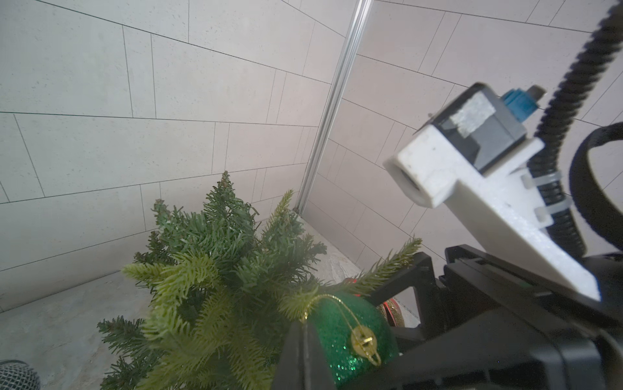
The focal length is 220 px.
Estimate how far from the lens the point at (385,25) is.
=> 0.595 m
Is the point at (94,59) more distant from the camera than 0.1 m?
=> yes
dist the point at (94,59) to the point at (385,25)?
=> 0.650 m
